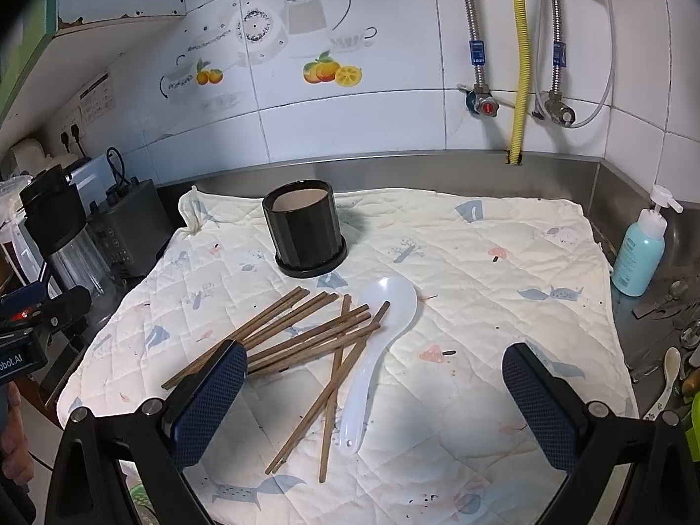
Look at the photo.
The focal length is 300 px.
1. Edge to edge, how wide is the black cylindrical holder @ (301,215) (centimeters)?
9.8 cm
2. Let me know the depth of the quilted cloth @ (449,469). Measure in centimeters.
20.2 cm
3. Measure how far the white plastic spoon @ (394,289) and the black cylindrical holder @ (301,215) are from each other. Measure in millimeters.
154 mm
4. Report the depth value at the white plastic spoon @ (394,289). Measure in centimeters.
39.2 cm
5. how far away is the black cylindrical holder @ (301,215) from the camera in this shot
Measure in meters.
0.382 m
